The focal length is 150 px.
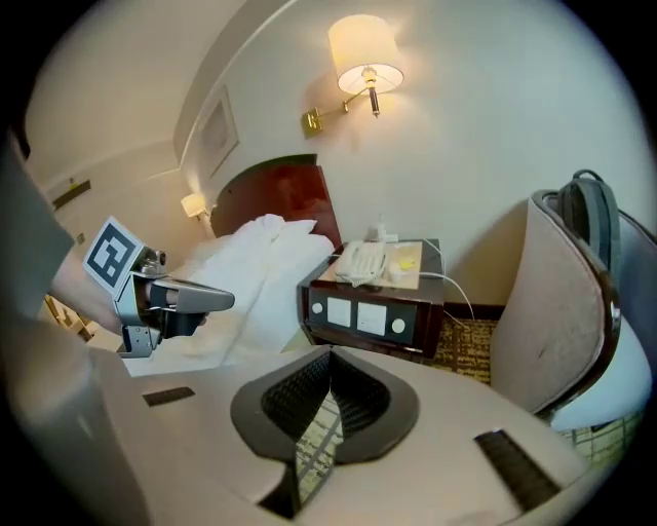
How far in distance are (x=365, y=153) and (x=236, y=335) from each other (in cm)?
89.5

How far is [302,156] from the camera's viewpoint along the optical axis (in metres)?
0.764

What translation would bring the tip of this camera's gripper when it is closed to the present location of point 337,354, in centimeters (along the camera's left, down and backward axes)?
(-1.2, 0.4, 1.4)

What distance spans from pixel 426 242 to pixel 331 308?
504 millimetres

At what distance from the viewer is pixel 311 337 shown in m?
0.664

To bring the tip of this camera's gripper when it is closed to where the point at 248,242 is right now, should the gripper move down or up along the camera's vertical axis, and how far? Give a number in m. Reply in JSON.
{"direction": "up", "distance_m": 0.162}

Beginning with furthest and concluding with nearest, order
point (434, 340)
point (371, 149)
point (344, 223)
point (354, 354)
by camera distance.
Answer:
point (344, 223) → point (371, 149) → point (434, 340) → point (354, 354)

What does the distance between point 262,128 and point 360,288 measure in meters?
1.168

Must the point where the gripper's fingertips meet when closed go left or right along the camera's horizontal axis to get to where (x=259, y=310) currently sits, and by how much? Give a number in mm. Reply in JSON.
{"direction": "left", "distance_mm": 241}

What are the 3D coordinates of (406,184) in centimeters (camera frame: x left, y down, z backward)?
(-34.4, -37.0, -60.9)

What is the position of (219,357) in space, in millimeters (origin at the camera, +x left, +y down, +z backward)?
(322, 264, -360)

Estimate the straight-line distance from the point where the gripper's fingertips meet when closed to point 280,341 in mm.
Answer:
577

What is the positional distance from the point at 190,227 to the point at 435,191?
3.307m

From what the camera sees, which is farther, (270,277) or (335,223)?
(335,223)

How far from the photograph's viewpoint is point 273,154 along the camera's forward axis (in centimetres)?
85.7

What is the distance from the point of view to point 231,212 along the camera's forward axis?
1427 millimetres

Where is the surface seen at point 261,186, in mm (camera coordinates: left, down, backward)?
(507, -597, -1027)

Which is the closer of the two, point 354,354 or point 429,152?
point 354,354

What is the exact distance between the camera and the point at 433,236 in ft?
2.150

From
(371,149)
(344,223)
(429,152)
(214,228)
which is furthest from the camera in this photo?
(214,228)

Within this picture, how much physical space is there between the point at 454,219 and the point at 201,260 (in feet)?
5.161

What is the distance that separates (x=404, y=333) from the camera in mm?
394

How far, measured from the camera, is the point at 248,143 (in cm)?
89.7

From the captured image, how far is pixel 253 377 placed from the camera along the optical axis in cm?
5.8

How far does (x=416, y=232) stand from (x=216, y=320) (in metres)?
0.883

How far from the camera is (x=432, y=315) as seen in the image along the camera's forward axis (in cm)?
34.3

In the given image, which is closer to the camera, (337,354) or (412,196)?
(337,354)
